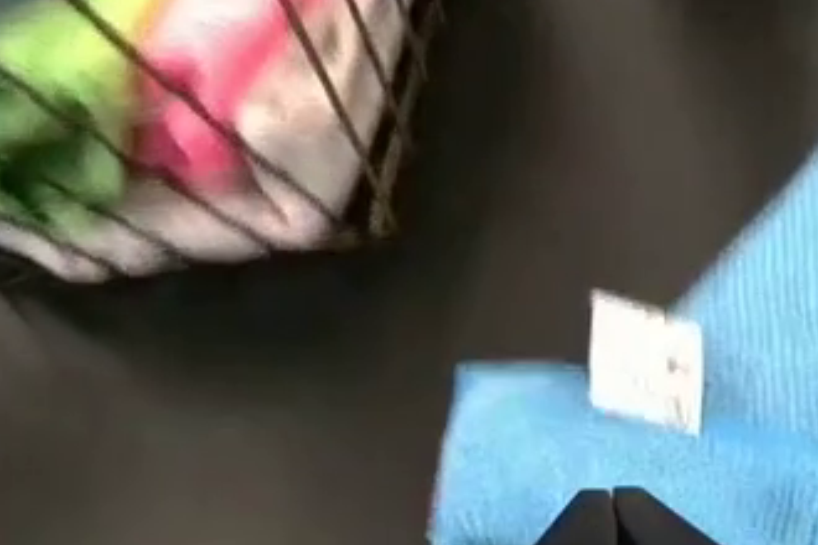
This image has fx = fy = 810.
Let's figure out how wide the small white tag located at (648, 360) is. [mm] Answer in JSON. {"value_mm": 21}
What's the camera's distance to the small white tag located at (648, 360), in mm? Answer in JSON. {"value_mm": 151}
